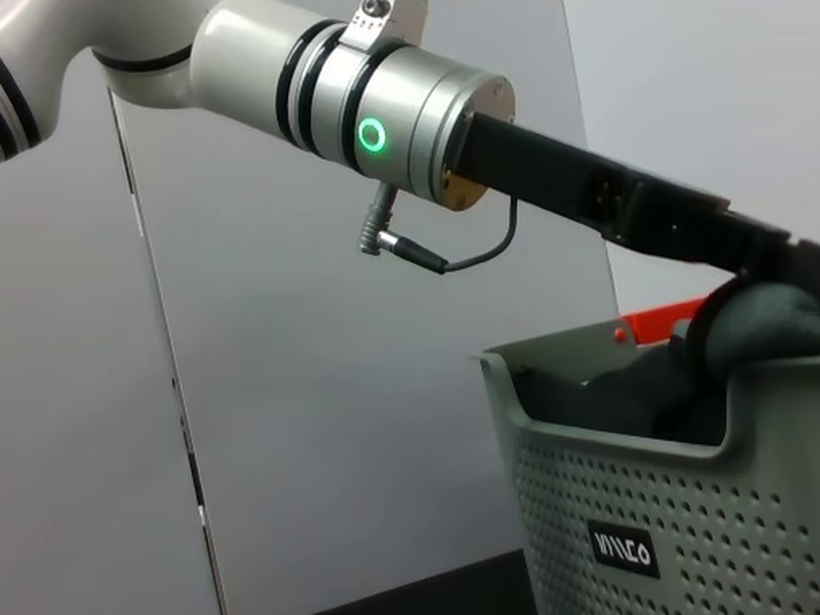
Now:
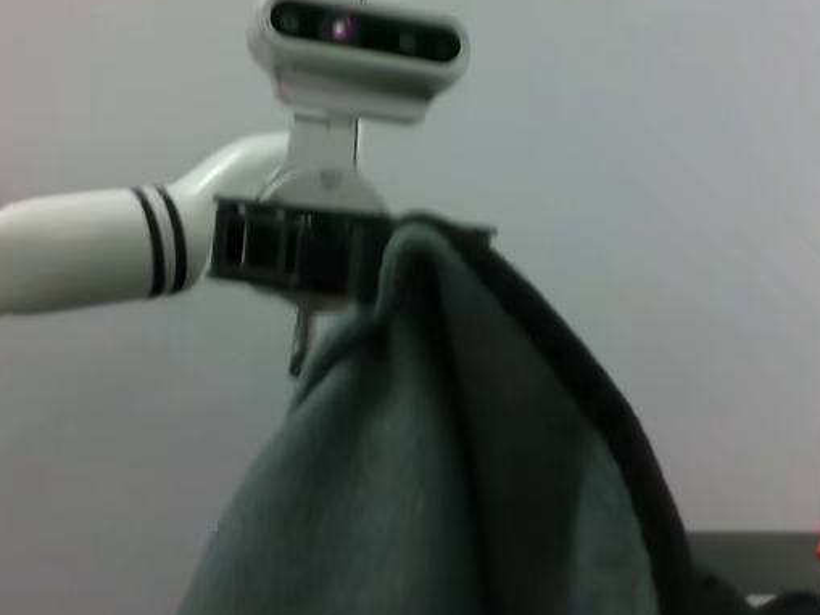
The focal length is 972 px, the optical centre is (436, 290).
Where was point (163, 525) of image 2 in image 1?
[5, 479]
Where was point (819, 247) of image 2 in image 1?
[562, 82]
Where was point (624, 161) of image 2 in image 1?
hidden
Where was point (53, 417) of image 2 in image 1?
out of view
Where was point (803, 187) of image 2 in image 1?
[536, 30]
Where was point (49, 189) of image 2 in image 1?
out of view
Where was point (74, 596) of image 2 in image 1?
out of view
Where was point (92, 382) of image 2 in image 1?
out of view
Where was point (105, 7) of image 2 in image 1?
out of view
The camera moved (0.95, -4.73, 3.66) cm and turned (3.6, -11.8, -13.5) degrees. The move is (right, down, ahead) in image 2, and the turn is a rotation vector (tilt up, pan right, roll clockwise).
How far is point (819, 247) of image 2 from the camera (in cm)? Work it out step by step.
Match in image 1: (562, 82)
Lens distortion: small
Without the rotation = (562, 82) rotated by (-3.6, 11.8, 13.5) degrees = (811, 196)
Shift in y = 196 − 247 = -51 px
Pixels from centre = 196 − 290 = -94 px
Depth = (focal length × move down − pixels from centre × move ahead) / shift = (972 × (-4.73) − (-94) × 3.66) / (-51) = (-4597.56 − (-344.04)) / (-51) = -4253.52 / (-51) = 83.4 cm
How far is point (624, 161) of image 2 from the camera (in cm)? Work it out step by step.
Match in image 1: hidden, so can't triangulate
Depth by eye ≈ 80.0 cm
